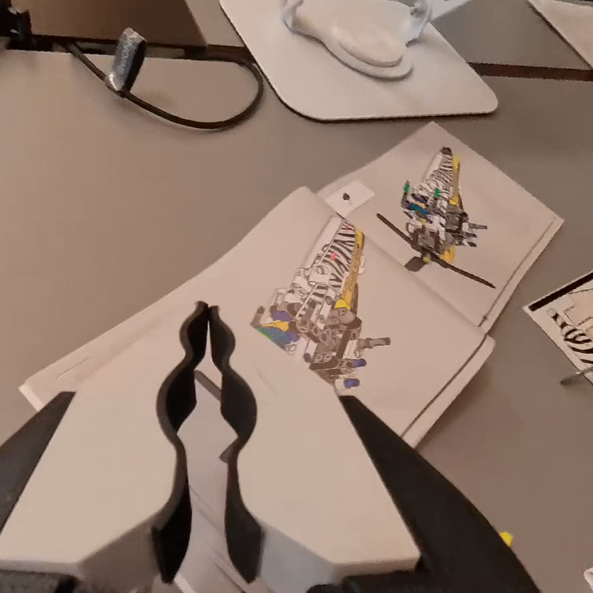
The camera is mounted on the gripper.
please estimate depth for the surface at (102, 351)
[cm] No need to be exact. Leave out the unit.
18
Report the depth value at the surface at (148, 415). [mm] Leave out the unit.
84
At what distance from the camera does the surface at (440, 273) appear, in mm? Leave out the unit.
292
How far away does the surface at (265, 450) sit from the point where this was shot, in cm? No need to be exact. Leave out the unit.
8
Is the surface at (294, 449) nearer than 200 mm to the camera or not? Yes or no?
Yes.
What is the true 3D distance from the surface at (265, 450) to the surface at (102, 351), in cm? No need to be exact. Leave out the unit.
13
